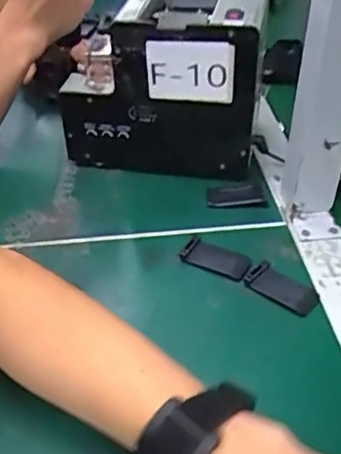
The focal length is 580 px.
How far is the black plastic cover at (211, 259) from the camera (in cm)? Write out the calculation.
Endpoints: (184, 246), (248, 271)
Actual span ≈ 5.7 cm
Span in the image = √((248 - 184)² + (271 - 246)²) = 69 px
Depth = focal length × actual span / span in the image = 580 × 5.7 / 69 = 47.9 cm
